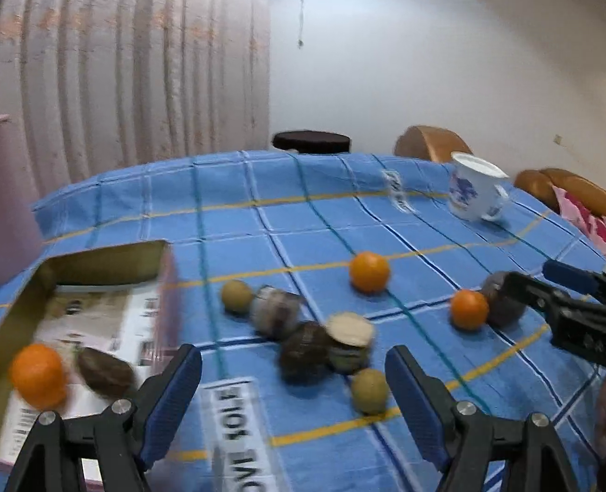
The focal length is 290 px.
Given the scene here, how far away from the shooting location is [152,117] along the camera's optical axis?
114.5 centimetres

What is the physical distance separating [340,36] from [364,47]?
0.228 m

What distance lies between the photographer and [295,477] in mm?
110

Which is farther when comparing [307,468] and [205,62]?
[205,62]

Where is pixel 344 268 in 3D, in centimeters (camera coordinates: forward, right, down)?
(27.9, 4.1, 2.1)

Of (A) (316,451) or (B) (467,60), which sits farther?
(B) (467,60)

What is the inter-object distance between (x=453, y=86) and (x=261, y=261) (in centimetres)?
264.6

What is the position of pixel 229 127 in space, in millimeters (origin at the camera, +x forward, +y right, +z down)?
(1960, -535, -893)

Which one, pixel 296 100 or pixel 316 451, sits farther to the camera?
pixel 296 100

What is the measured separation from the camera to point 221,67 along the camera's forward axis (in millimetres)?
1663

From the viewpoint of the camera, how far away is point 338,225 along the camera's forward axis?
360 millimetres

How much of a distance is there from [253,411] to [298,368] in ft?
0.124

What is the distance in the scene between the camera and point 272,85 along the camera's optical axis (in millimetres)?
2327

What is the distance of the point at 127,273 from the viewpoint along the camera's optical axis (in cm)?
22.8

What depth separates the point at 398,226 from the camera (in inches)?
14.67

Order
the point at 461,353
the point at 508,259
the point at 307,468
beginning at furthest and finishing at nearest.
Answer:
the point at 508,259 > the point at 461,353 > the point at 307,468

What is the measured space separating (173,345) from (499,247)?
1.399 feet

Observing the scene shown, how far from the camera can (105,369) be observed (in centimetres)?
12.5

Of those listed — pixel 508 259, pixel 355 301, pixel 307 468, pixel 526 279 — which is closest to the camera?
pixel 307 468

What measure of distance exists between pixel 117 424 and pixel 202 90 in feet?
6.095

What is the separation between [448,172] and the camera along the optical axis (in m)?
0.502

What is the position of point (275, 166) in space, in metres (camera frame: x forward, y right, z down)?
(0.415, -0.041, -0.119)

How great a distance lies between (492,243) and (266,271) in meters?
0.332
